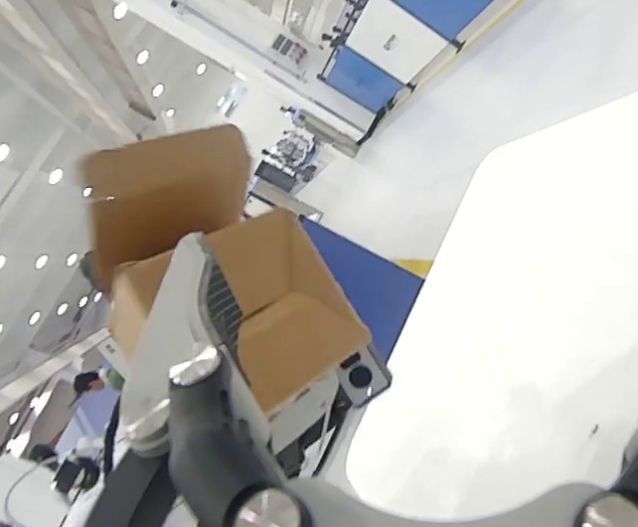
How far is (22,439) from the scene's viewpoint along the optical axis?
6.301 metres

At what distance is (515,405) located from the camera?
46.5 cm

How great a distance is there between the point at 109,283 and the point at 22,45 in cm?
635.6

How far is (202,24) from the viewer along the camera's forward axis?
4.993 metres

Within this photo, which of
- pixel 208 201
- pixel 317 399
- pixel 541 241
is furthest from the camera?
pixel 541 241

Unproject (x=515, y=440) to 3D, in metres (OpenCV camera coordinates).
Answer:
(0.189, 0.172, 0.446)

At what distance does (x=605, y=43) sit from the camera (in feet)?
6.294

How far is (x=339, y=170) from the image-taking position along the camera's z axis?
6129mm

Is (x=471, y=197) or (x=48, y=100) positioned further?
(x=48, y=100)

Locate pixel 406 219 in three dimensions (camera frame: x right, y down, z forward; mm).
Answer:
(670, -316, 3440)

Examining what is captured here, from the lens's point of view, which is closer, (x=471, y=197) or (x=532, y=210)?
(x=532, y=210)

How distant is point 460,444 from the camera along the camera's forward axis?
52.3 cm

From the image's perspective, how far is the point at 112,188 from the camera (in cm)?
20.8

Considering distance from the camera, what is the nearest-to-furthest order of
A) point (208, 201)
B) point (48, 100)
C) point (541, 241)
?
point (208, 201), point (541, 241), point (48, 100)

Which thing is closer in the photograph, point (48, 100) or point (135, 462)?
point (135, 462)

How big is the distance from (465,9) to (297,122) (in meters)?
2.525

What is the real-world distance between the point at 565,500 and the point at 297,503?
0.111ft

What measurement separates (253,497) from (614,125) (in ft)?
2.007

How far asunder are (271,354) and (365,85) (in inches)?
234.89

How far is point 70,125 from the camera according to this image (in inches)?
257.75

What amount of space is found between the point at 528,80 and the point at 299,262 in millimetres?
2879

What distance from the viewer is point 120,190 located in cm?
20.9

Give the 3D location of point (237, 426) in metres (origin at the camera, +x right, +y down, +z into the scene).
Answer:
(-0.012, 0.027, 0.087)
